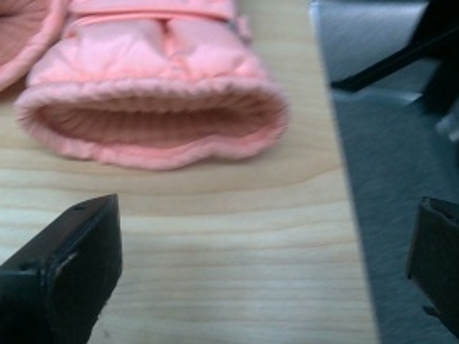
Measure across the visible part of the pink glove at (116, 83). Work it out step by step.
Real span ≈ 8.7 cm
Endpoints: (27, 83), (273, 83)
Span in pixels = 273 − 27 = 246 px
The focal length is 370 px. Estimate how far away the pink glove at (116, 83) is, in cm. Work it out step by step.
Distance = focal length × real span / span in pixels = 370 × 8.7 / 246 = 13.1 cm
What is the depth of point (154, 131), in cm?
15.4
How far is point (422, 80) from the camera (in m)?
1.301
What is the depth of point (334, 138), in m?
0.184
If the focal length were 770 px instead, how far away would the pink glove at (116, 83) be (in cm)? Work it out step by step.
Distance = focal length × real span / span in pixels = 770 × 8.7 / 246 = 27.2 cm
